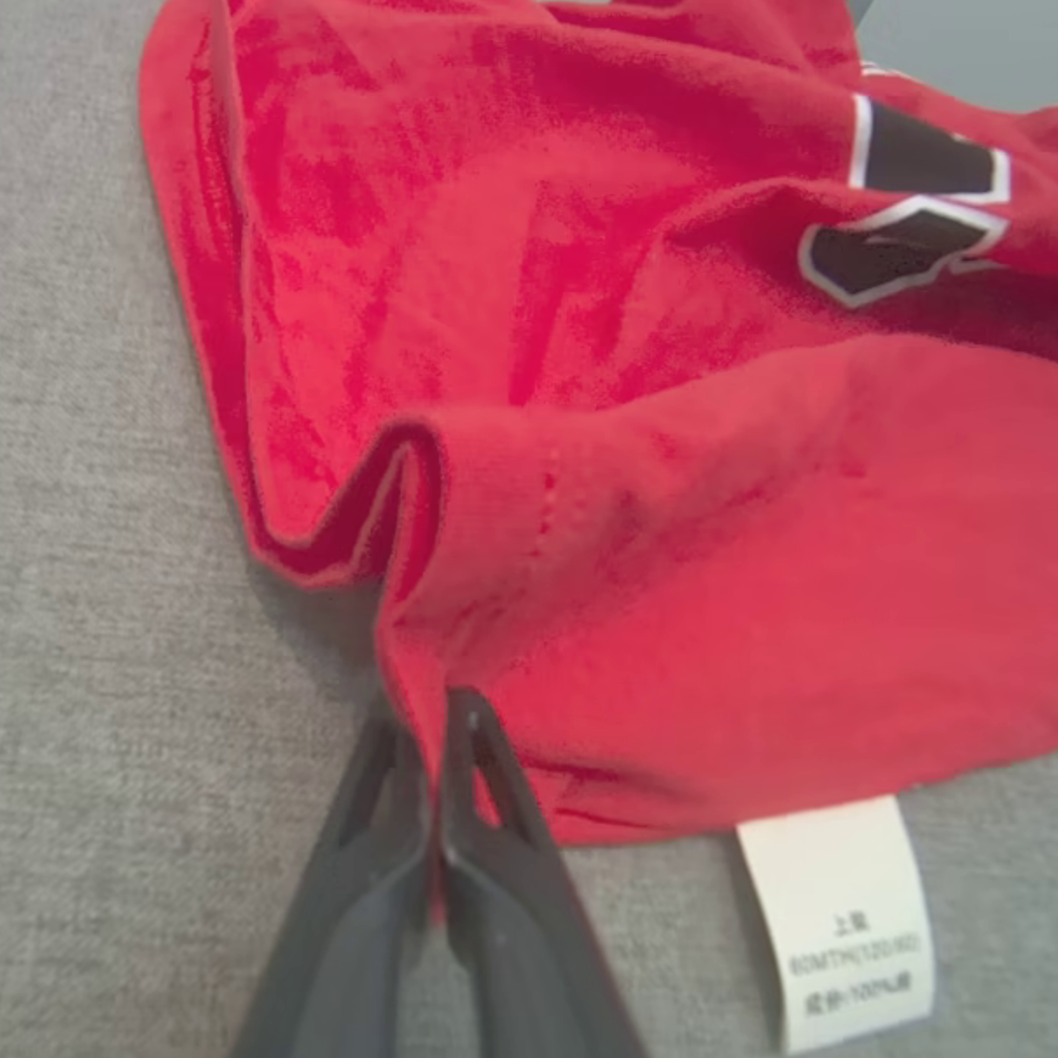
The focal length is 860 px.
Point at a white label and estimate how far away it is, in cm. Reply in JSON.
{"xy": [845, 920], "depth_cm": 12.1}
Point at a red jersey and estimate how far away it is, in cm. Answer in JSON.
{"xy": [819, 511], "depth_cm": 15.4}
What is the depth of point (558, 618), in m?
0.125
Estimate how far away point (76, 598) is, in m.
0.119
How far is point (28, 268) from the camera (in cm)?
14.7
